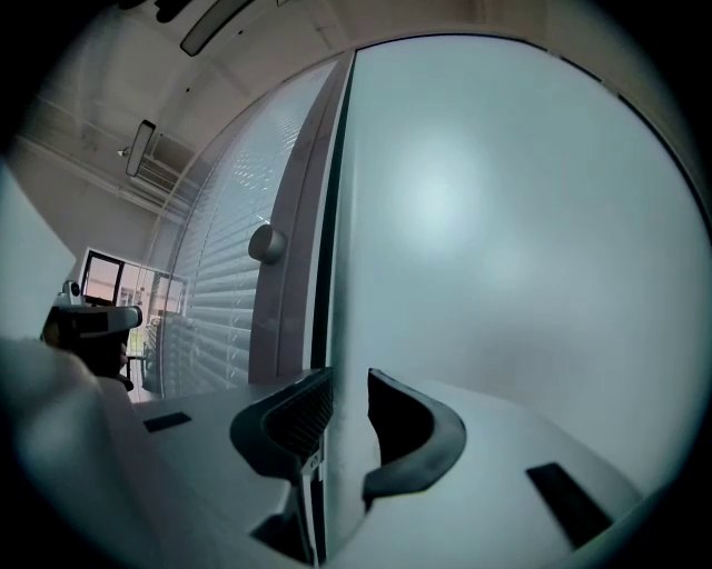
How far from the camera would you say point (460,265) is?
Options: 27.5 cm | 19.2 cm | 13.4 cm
13.4 cm
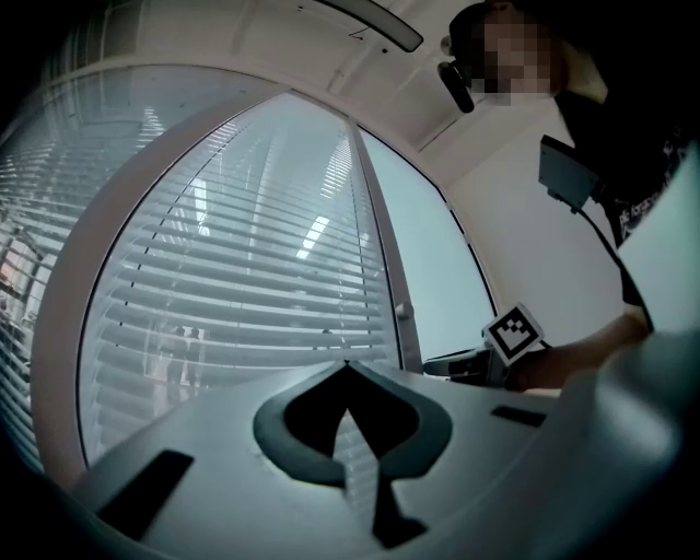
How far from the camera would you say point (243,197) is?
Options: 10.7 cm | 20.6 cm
20.6 cm
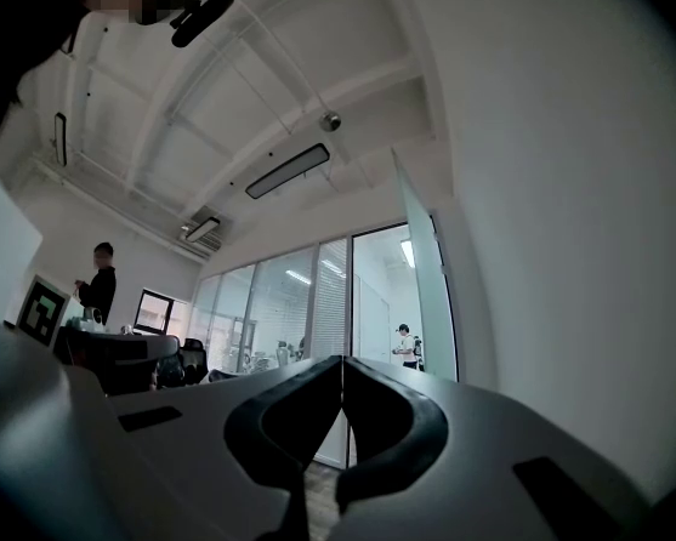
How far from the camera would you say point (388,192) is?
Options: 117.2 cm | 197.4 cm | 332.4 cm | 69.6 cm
197.4 cm
